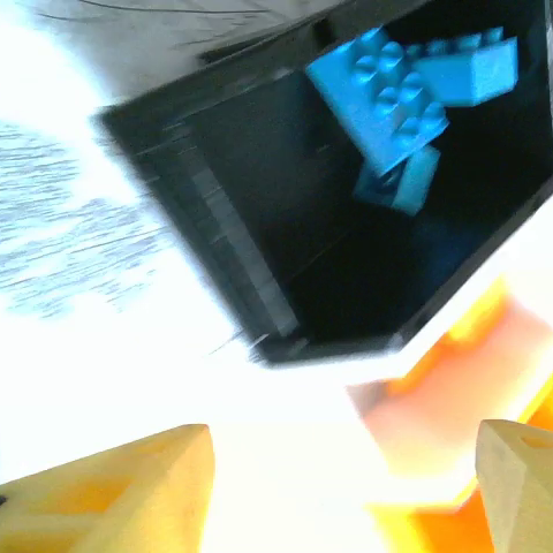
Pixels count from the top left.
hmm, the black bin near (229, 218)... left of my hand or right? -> Left, no doubt.
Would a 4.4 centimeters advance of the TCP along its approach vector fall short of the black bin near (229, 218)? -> yes
